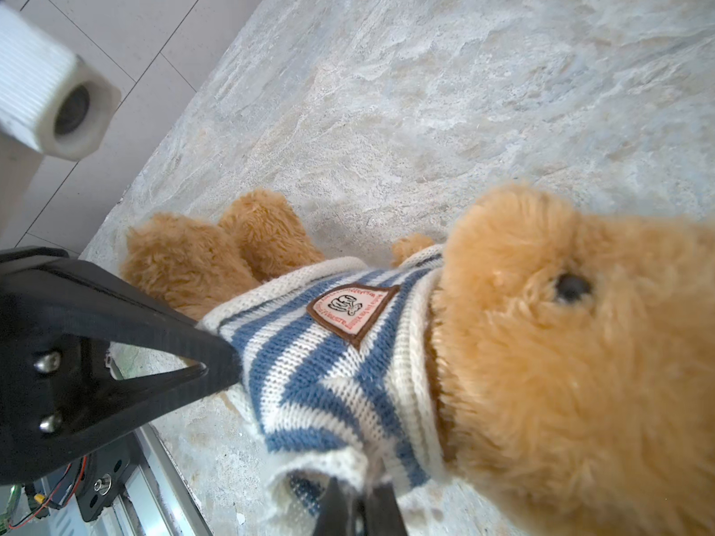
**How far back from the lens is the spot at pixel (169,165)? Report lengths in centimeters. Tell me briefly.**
Its depth is about 44.6 cm.

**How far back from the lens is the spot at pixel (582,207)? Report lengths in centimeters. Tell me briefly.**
Its depth is about 21.0 cm.

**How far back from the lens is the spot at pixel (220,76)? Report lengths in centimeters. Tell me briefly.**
Its depth is about 48.1 cm.

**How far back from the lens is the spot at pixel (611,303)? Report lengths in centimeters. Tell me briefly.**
Its depth is about 7.1 cm.

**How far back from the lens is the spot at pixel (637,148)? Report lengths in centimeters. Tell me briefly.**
Its depth is about 21.1 cm.

